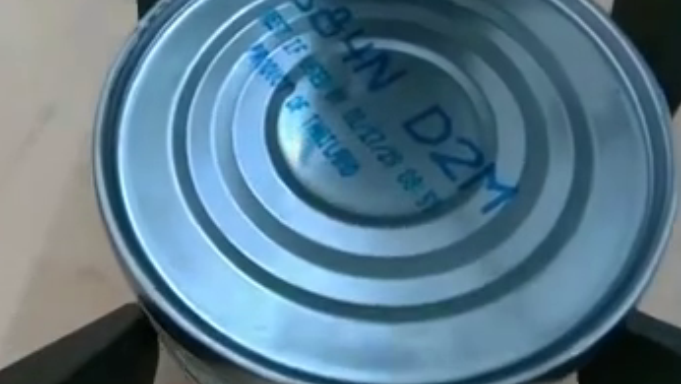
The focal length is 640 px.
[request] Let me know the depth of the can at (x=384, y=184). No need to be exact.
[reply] 8 centimetres.
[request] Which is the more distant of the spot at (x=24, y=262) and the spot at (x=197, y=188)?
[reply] The spot at (x=24, y=262).
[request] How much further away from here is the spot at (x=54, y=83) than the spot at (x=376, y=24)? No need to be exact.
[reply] 6 centimetres.
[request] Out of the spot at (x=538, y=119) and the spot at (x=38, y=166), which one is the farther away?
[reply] The spot at (x=38, y=166).
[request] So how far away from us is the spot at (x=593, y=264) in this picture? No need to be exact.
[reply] 8 centimetres.
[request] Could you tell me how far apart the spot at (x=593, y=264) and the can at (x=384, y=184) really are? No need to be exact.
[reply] 3 centimetres.
